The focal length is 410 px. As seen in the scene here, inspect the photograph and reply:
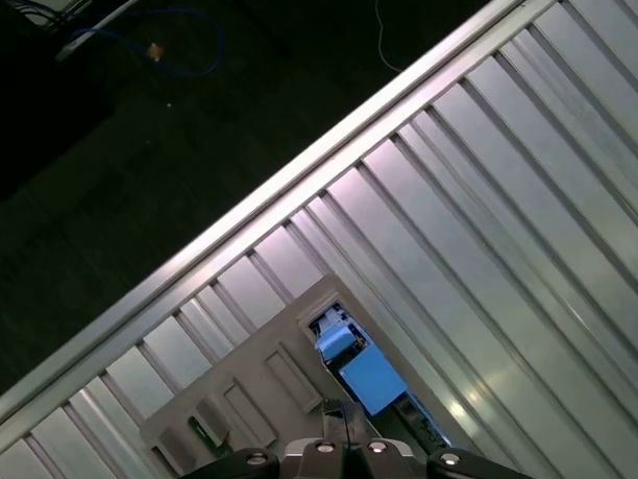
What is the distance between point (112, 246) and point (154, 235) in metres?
0.12

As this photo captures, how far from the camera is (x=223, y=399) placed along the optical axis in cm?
32.2

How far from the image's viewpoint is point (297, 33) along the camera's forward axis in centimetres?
118.7

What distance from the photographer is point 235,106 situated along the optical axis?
3.833 feet

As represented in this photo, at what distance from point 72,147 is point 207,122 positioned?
1.262 feet

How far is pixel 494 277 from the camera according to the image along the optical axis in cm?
35.1

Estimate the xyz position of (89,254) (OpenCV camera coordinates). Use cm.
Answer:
(-63.7, 4.1, 113.2)

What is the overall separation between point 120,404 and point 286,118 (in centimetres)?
96.1

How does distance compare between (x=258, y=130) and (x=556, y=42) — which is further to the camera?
(x=258, y=130)

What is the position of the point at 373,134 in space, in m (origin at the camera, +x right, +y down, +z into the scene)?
(0.047, -0.091, 0.357)

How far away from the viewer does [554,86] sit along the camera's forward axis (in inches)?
14.19

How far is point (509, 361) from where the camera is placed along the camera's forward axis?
347mm

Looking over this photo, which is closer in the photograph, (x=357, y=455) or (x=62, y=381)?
(x=357, y=455)

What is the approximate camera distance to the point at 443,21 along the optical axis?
1198 mm

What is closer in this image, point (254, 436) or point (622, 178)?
point (254, 436)

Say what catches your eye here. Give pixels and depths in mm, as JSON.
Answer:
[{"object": "disk", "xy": [364, 377], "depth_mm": 188}]

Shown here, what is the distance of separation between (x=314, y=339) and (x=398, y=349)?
0.282ft

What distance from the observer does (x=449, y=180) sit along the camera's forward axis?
35.5 cm
